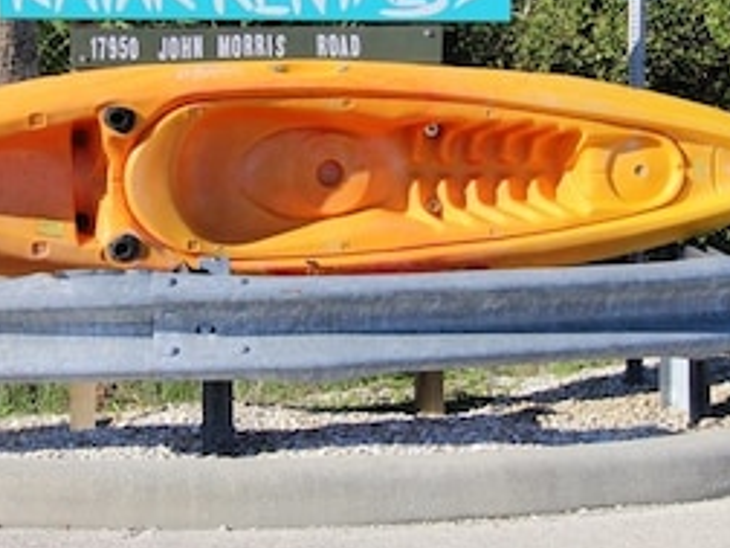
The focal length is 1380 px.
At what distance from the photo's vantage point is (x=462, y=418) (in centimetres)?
581

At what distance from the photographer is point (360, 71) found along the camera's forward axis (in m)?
6.03

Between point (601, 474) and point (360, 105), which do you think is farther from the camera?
point (360, 105)

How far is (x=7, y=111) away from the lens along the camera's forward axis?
5.70 m

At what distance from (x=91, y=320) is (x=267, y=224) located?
163cm

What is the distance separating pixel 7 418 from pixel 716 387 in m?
3.18

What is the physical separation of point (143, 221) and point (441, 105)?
141 cm

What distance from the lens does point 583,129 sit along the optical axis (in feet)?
20.6

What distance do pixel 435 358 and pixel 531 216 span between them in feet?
5.24

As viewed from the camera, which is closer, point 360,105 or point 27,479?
point 27,479

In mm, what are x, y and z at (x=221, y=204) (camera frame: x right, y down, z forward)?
(-641, -311, 6146)

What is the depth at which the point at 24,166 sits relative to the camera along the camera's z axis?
19.2 feet

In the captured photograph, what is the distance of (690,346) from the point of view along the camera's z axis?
204 inches

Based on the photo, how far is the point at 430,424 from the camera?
5656mm

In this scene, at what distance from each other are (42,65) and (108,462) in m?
4.98

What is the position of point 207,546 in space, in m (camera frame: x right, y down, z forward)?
(-0.49, 0.84, 4.36)

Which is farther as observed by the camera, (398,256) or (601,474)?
(398,256)

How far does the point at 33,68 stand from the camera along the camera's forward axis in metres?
8.16

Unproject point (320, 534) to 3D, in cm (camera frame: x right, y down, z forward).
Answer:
(-15, 82, 449)

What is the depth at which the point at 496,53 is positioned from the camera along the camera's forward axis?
36.1 feet

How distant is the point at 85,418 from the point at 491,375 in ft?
7.79
